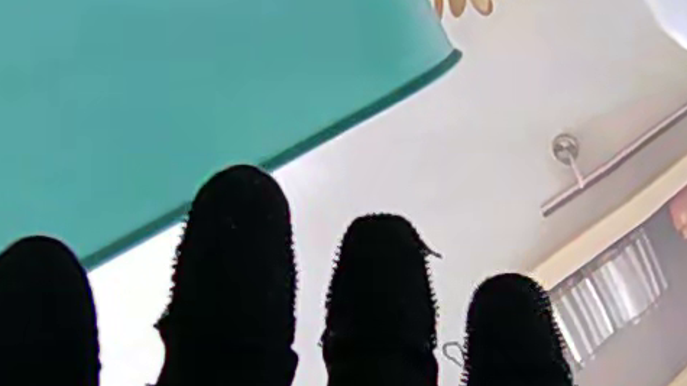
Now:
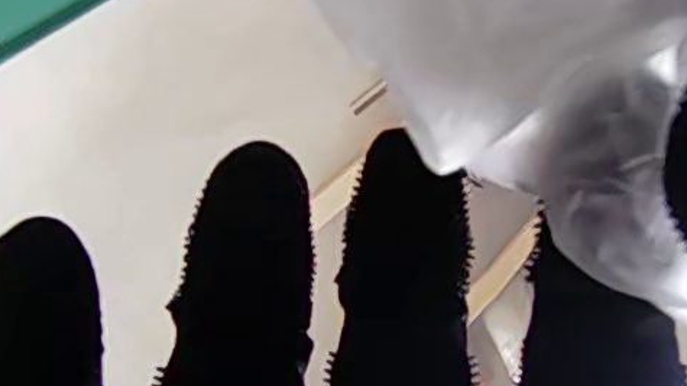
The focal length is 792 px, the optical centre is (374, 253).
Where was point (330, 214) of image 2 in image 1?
hidden
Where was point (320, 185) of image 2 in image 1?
hidden
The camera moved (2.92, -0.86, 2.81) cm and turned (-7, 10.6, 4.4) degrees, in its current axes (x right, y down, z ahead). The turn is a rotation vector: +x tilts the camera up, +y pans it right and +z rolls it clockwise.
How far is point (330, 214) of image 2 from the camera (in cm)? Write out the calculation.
Match in image 1: hidden, so can't triangulate
Estimated depth: about 74.5 cm
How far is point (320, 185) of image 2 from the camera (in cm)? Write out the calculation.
Match in image 1: hidden, so can't triangulate
Estimated depth: about 73.9 cm
